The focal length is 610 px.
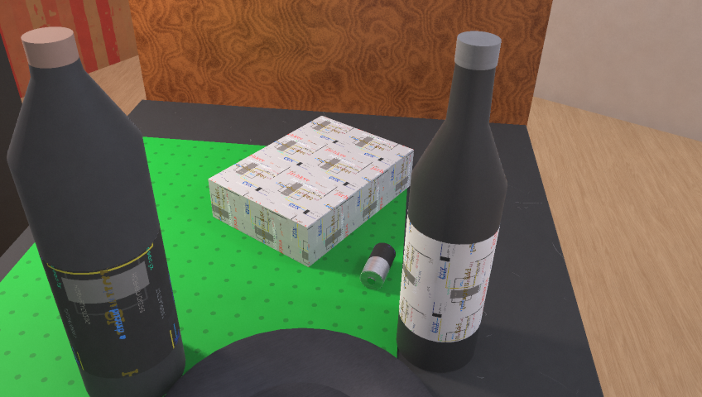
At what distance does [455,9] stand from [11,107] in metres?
0.751

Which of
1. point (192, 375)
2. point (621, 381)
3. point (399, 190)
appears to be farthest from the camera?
point (621, 381)

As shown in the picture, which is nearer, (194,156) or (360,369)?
(360,369)

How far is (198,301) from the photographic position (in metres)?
0.629

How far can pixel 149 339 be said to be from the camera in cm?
49.1

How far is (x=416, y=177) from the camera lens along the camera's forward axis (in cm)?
47.6

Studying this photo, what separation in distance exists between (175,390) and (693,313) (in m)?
1.883

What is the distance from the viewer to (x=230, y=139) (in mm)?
913

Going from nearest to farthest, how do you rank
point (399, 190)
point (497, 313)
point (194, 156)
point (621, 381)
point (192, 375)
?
point (192, 375)
point (497, 313)
point (399, 190)
point (194, 156)
point (621, 381)

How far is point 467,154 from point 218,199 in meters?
0.370

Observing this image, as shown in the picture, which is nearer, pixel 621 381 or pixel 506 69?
pixel 506 69

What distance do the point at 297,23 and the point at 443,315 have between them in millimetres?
602

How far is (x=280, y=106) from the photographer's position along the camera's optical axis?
104.6cm

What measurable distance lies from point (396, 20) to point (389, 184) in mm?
313

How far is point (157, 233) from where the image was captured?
469 millimetres

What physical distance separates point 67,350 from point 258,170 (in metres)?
0.284

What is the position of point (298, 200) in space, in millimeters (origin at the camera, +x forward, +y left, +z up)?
(684, 59, -2)

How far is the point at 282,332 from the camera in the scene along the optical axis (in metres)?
0.571

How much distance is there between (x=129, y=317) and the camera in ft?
1.534

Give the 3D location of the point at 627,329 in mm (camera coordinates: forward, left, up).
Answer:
(1867, -845, -400)

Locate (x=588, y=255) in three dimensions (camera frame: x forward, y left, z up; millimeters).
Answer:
(2159, -837, -200)

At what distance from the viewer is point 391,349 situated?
1.907ft

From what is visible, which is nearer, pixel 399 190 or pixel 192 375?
pixel 192 375
